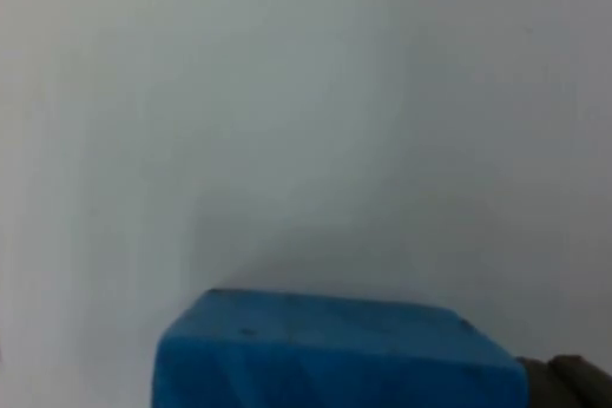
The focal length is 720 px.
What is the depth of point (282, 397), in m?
0.10
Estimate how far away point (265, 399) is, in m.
0.10
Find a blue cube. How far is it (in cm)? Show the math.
Position in the image: (276, 385)
Edges: (153, 384), (526, 384)
Size in pixels = 526 - 153 = 373 px
True size: about 5.0 cm
Depth = focal length * true size / size in pixels = 720 * 5.0 / 373 = 9.7 cm
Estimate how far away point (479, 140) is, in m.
0.15
